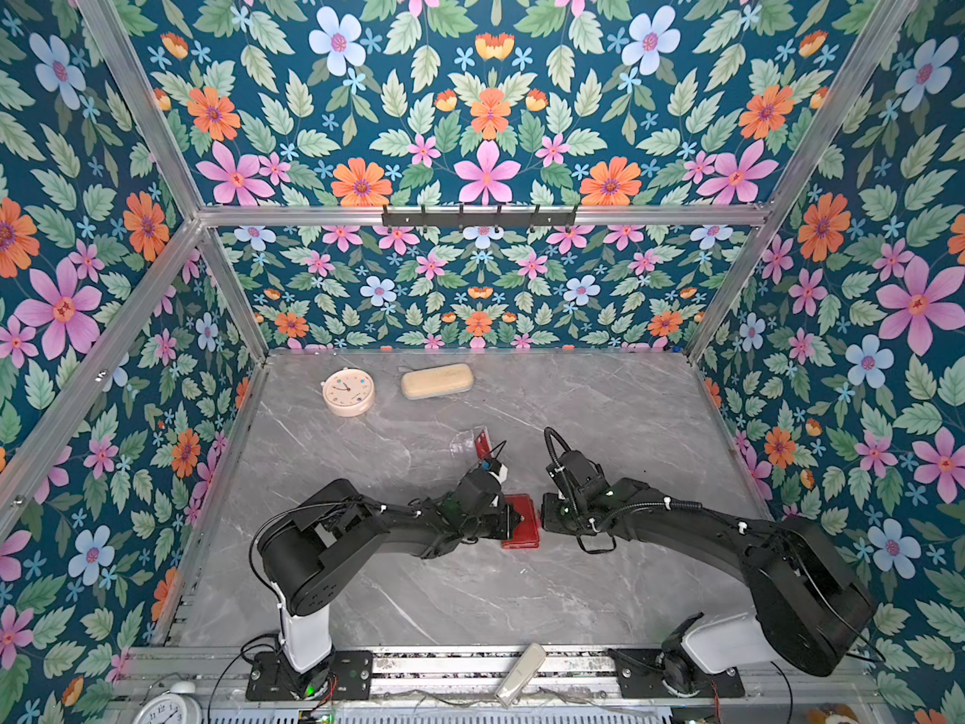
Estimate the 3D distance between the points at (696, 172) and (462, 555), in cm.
88.2
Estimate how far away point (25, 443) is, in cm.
58.9
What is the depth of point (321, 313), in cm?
116.9
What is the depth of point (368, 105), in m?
0.799
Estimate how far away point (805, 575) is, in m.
0.499
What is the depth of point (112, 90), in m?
0.745
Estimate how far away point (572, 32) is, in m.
0.714
